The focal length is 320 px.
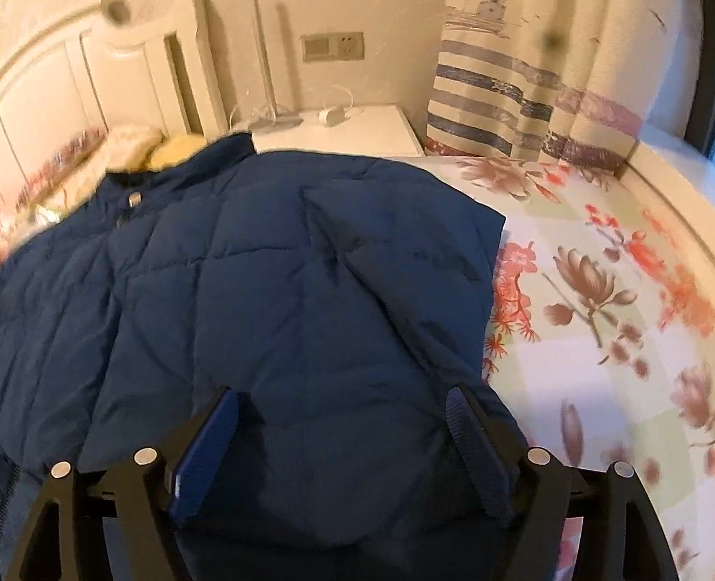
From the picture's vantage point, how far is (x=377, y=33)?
706 mm

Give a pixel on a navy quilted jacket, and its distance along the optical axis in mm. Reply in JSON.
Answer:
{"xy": [262, 288], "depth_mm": 142}

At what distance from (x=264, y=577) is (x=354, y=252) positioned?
0.458 feet

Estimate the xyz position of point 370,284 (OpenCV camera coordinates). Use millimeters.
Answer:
(5, -2, 142)

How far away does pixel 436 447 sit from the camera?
10.4cm

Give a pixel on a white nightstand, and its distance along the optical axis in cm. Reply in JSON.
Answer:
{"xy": [340, 130], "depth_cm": 72.8}

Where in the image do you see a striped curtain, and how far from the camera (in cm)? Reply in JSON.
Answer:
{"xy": [524, 94], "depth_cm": 42.1}

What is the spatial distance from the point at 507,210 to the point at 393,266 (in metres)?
0.15

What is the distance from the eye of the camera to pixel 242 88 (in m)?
0.81

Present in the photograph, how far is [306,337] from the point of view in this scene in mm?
129

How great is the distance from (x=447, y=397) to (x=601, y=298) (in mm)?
150

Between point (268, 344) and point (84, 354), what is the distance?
0.10 m

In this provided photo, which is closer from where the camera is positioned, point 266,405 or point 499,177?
point 266,405

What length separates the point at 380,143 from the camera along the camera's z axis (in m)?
0.67

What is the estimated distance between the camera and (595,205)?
246 mm

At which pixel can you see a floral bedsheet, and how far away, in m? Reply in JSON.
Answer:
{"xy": [603, 303], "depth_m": 0.168}

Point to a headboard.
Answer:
(78, 67)

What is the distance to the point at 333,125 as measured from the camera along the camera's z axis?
0.76 metres

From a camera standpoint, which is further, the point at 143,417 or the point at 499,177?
the point at 499,177

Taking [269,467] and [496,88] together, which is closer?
[269,467]

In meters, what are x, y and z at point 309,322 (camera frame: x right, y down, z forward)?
(-0.020, 0.013, 0.133)

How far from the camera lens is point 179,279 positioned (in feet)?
0.48
